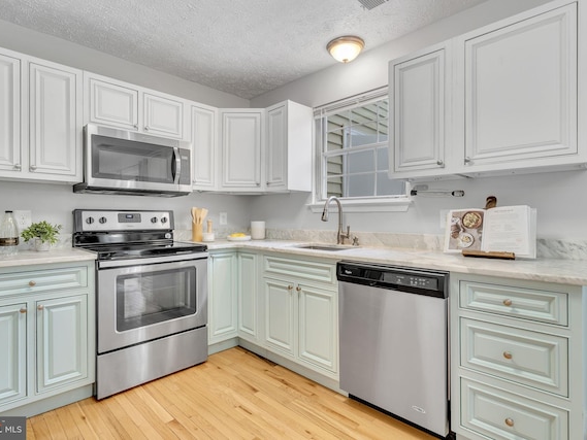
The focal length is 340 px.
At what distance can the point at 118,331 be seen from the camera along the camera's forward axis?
220 cm

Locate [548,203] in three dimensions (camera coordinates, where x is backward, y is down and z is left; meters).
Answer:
(-1.97, -0.10, -1.46)

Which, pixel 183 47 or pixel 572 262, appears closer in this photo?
pixel 572 262

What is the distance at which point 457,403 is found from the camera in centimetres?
169

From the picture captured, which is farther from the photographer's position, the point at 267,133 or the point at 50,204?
the point at 267,133

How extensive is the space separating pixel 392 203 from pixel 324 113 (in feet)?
3.83

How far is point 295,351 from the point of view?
8.07 ft

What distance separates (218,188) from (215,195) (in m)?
0.32

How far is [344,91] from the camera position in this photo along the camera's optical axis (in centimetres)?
304

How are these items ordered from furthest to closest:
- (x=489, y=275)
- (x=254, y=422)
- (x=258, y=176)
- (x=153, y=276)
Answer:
(x=258, y=176) → (x=153, y=276) → (x=254, y=422) → (x=489, y=275)

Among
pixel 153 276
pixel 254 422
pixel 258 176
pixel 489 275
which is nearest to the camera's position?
pixel 489 275

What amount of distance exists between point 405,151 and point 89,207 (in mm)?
2460

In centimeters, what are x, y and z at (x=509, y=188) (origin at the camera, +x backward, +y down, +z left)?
(-211, -20, -132)

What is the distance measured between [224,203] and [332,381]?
213 cm

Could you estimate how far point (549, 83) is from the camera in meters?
1.71

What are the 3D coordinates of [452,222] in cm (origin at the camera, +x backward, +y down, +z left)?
(-218, 1, -101)

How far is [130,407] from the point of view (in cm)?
204

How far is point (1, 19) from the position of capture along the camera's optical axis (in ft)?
7.67

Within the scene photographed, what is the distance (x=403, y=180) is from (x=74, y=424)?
8.70 ft

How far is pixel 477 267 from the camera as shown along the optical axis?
1608 millimetres

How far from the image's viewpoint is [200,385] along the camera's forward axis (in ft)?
7.60

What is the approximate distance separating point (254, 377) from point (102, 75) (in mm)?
2641

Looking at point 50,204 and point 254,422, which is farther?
point 50,204
